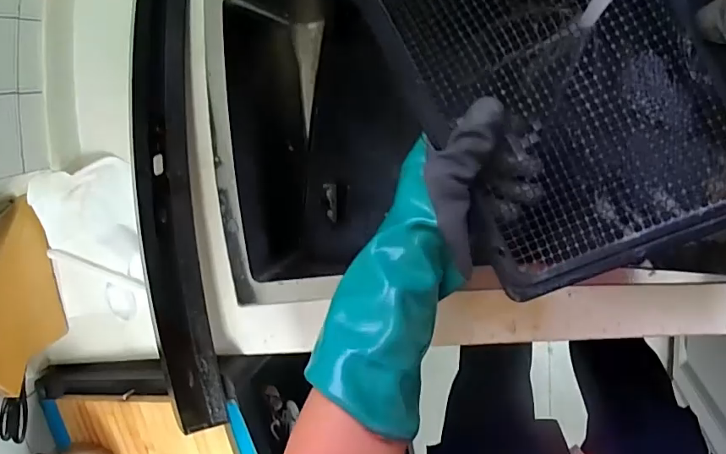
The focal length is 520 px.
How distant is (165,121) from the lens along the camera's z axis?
1.798 ft

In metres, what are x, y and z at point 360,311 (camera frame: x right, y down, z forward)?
(-0.002, 0.065, 0.404)

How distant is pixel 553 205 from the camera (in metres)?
0.410

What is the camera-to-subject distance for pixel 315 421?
0.367 metres

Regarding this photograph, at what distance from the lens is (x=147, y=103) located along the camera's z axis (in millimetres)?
555

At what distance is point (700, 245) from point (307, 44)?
560mm

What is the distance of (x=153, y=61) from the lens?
0.551 m

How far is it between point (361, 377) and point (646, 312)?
31.1 cm

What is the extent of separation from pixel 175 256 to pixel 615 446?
59.5 centimetres

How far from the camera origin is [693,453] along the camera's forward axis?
21.24 inches

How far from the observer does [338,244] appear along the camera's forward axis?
0.645m

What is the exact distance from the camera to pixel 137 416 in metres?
0.611

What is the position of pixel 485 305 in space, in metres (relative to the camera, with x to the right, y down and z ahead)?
(0.132, 0.084, 0.546)

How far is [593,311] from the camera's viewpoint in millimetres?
491

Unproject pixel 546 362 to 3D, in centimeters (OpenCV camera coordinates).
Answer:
(47.2, 34.7, 125.2)

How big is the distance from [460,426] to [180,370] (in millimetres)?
441
